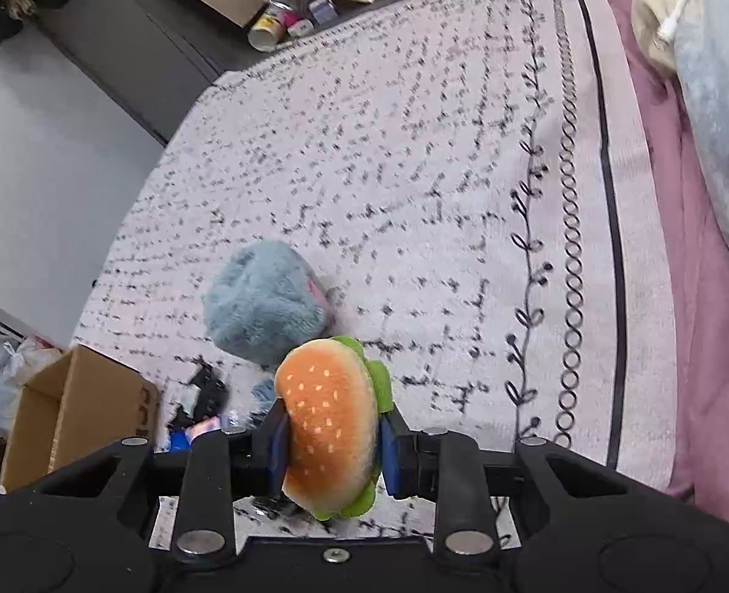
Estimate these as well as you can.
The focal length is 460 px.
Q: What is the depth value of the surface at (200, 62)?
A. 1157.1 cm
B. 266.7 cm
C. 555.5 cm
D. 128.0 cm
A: D
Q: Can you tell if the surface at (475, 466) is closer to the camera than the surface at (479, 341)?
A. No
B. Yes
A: B
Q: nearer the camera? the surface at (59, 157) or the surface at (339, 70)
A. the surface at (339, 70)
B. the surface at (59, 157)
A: A
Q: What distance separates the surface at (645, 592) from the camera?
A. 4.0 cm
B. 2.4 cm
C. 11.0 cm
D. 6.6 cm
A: A
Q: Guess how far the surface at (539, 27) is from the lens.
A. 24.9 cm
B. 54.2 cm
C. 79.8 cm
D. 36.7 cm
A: D
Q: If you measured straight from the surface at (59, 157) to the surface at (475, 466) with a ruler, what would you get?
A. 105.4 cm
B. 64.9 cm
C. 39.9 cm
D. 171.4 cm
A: D
